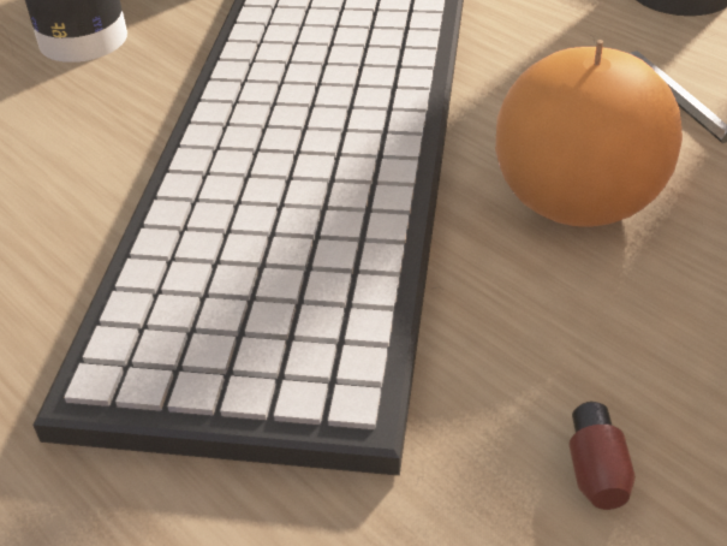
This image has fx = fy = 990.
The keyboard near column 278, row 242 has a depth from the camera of 40.8 cm.
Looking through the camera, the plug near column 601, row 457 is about 32.2 cm away.
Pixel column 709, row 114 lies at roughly 47.9 cm from the camera.
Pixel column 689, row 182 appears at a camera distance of 45.3 cm.
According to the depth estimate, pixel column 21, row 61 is 55.3 cm from the camera.
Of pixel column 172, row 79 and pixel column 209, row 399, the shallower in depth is pixel column 209, row 399.
